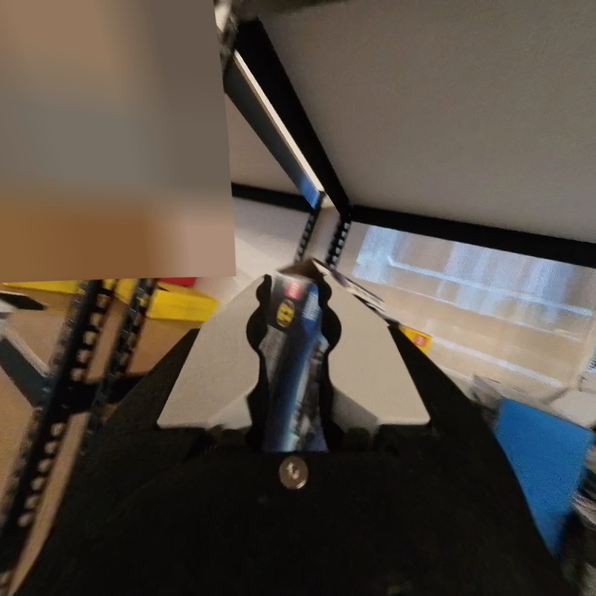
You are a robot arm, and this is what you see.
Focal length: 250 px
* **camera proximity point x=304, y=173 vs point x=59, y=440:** point x=59, y=440
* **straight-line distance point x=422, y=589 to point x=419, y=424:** 3.0 centimeters
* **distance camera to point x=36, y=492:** 39.1 centimeters
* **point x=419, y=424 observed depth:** 6.3 centimeters
